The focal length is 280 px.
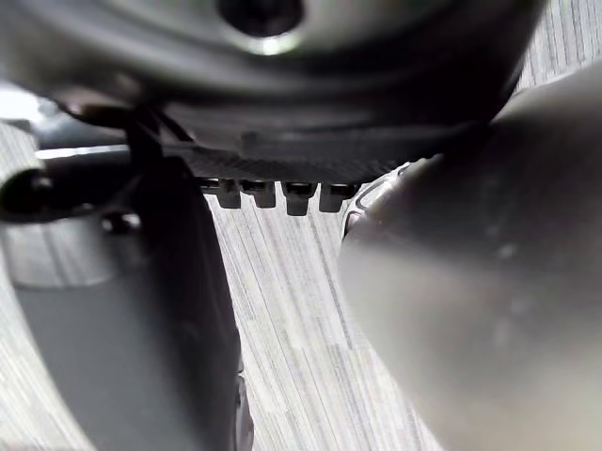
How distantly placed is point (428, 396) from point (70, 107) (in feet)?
0.348

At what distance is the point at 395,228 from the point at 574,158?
45 millimetres

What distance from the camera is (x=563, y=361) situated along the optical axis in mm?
53

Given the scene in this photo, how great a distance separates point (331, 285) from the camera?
27.94 inches

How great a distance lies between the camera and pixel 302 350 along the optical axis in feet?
2.640

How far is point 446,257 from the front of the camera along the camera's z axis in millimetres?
75

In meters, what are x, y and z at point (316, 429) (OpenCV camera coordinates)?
(0.035, 0.646, 0.913)

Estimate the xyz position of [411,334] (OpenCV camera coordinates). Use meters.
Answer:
(0.031, 0.031, 0.083)

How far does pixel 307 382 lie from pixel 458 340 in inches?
35.03

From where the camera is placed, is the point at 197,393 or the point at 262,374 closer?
the point at 197,393

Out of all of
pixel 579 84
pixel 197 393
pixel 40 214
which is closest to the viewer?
pixel 40 214

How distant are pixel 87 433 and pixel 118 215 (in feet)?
0.169

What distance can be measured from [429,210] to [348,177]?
0.025 m

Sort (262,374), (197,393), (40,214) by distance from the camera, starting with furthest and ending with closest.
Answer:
(262,374), (197,393), (40,214)

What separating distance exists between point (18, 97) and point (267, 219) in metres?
0.620

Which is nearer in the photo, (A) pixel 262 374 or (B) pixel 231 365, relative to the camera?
(B) pixel 231 365

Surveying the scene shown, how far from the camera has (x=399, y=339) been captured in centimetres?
8.8

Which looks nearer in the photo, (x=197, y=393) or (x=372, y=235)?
(x=197, y=393)

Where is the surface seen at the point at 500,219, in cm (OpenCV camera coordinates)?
(4.6, -0.2, 6.7)

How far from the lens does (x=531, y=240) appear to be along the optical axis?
61 millimetres

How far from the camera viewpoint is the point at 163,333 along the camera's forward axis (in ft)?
0.182

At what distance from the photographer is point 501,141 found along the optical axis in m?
0.072

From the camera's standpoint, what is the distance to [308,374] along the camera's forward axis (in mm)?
835
